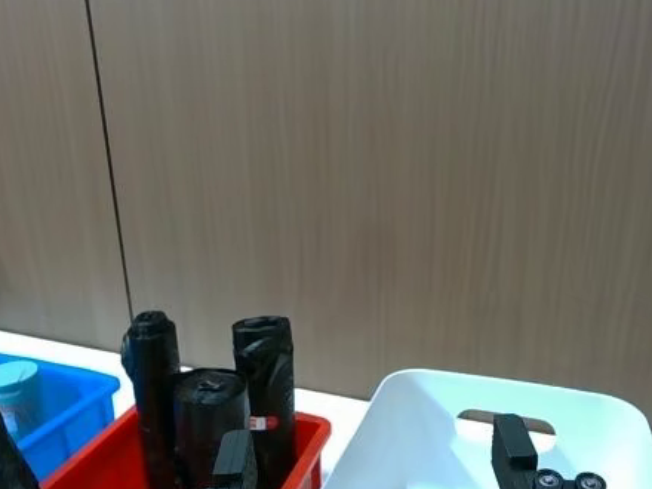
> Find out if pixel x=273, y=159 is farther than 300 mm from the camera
yes
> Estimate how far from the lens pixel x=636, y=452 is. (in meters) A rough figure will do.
roughly 0.38 m
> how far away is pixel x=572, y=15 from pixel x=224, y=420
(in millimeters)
roughly 405 mm
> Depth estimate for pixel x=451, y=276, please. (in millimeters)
roughly 565 mm
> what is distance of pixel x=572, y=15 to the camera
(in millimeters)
roughly 464 mm
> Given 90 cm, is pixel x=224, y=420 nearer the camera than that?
yes
